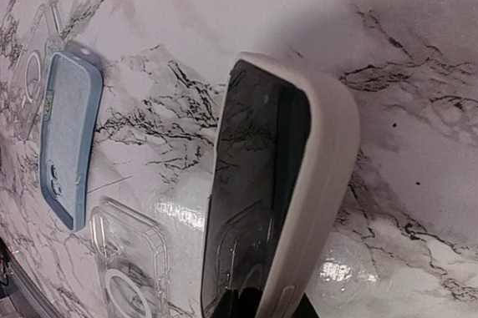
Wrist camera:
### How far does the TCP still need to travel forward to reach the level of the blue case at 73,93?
Approx. 13.4 centimetres.

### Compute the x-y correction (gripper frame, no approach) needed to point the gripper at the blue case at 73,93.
It's 14.9 centimetres to the left and 4.8 centimetres up.

